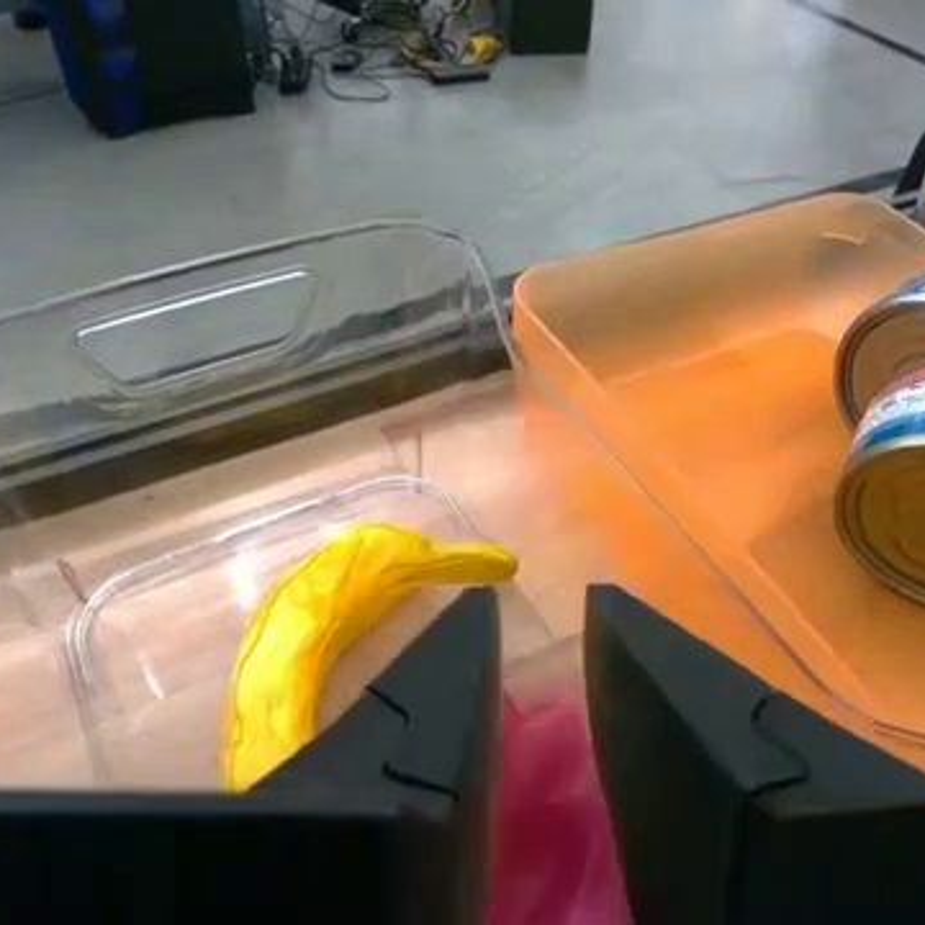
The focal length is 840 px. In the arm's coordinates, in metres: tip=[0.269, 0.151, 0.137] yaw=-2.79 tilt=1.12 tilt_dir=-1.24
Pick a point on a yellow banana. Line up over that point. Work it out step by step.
Yellow banana: at (322, 630)
Spot straight below the gripper: below the picture
Gap right in the picture ≈ -0.050 m
Gap up in the picture ≈ 0.074 m
Picture right, in the arm's axes = (cos(yaw), sin(yaw)) = (cos(-2.79), sin(-2.79)) = (-0.939, -0.344)
Picture up, in the arm's axes = (-sin(yaw), cos(yaw)) = (0.344, -0.939)
Move = gap right * picture right + gap up * picture up = -0.050 * (-0.939, -0.344) + 0.074 * (0.344, -0.939) = (0.072, -0.052) m
Target = tip + move = (0.269, 0.151) + (0.072, -0.052) = (0.341, 0.099) m
Distance to move = sqrt(0.072^2 + (-0.052)^2) = 0.089 m
Already lined up (within 0.02 m)? 0.089 >= 0.02, so no
